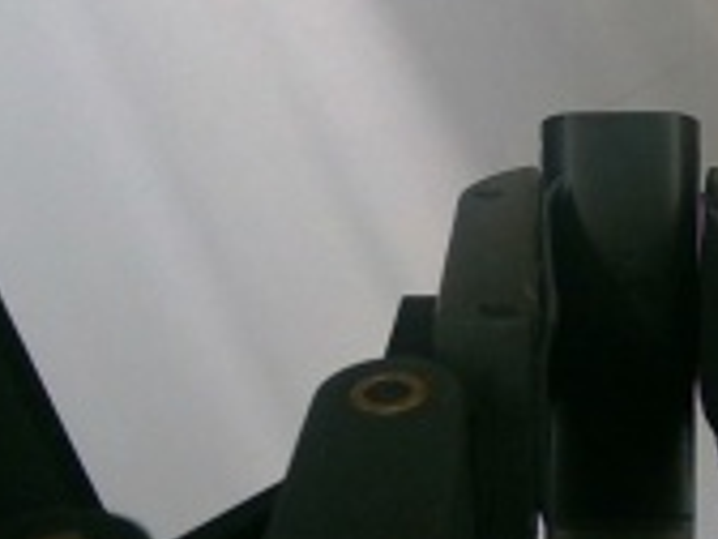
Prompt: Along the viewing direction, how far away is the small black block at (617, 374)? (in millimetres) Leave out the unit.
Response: 90

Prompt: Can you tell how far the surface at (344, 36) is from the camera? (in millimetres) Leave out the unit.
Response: 351

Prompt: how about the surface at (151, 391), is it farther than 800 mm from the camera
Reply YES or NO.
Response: NO

